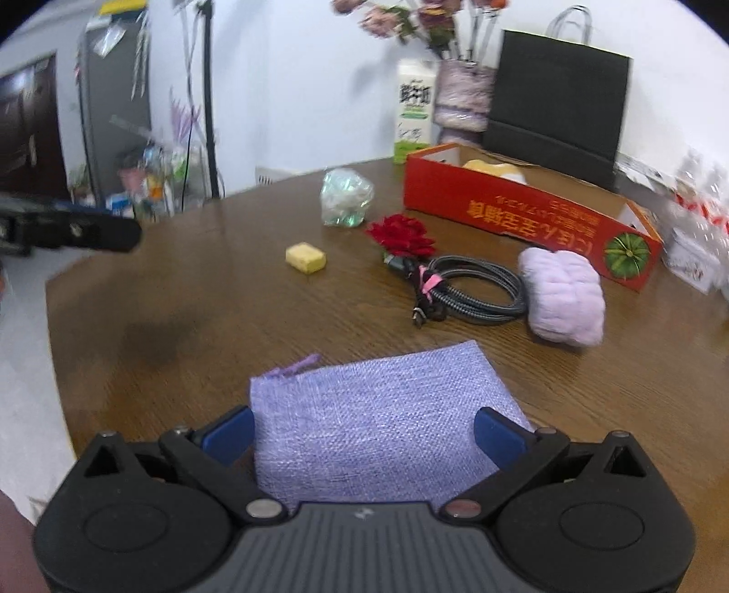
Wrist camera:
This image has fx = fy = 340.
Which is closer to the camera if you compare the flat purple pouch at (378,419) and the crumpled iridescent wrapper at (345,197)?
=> flat purple pouch
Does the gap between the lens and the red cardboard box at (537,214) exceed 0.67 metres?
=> No
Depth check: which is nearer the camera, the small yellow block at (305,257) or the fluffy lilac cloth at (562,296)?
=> fluffy lilac cloth
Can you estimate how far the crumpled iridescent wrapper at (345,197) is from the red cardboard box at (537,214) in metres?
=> 0.214
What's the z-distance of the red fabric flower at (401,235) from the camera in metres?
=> 0.285
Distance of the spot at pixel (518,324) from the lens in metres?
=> 0.242
